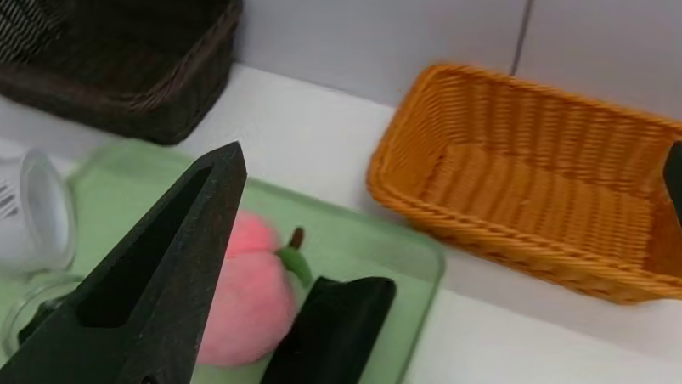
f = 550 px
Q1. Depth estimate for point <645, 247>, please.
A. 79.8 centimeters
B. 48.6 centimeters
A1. B. 48.6 centimeters

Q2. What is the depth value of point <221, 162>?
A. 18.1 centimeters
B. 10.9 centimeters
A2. B. 10.9 centimeters

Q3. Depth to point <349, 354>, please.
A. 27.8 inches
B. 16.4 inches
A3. B. 16.4 inches

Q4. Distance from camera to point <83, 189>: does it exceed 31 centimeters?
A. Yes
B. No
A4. A. Yes

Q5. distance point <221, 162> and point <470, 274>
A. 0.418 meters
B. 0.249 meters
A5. A. 0.418 meters

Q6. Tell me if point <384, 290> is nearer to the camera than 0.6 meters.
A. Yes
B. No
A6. A. Yes

